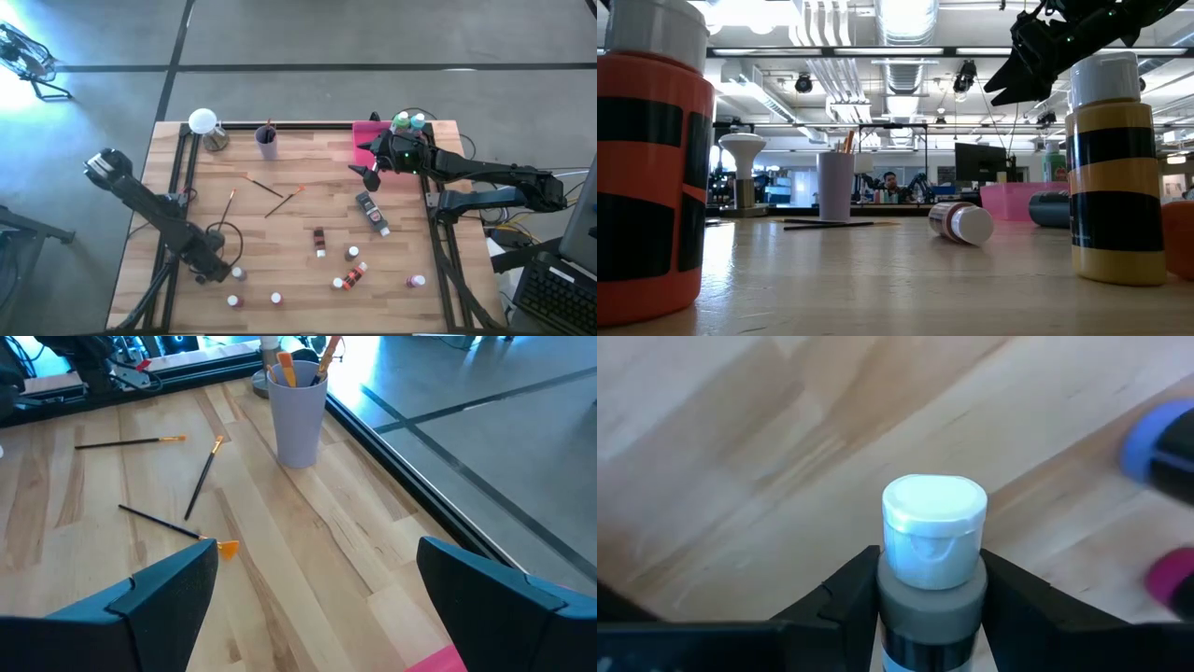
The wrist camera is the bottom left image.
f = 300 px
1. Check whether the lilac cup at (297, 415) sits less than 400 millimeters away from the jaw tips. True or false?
true
